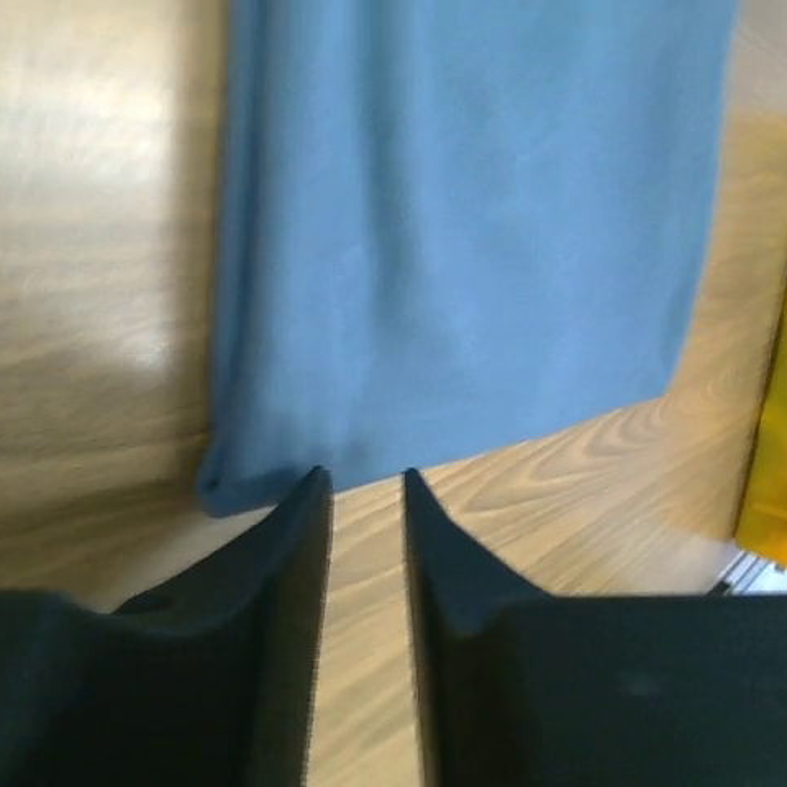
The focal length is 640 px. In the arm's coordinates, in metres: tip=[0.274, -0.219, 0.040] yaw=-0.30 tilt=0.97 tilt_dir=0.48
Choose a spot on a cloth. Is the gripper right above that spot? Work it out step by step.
Cloth: pixel (468, 200)
Spot straight below the gripper: (306, 451)
Offset right in the image ≈ 0.060 m
Offset up in the image ≈ 0.063 m
Image right, in the arm's axes = (cos(yaw), sin(yaw)) = (cos(-0.30), sin(-0.30)) = (0.955, -0.296)
Image up, in the arm's axes = (-sin(yaw), cos(yaw)) = (0.296, 0.955)
Move = offset right × image right + offset up × image up = 0.060 × (0.955, -0.296) + 0.063 × (0.296, 0.955) = (0.076, 0.042) m
New position = tip + move = (0.274, -0.219) + (0.076, 0.042) = (0.350, -0.177) m
Distance to move = √(0.076² + 0.042²) = 0.087 m
Lined up (within 0.02 m)? 0.087 ≥ 0.02, so no
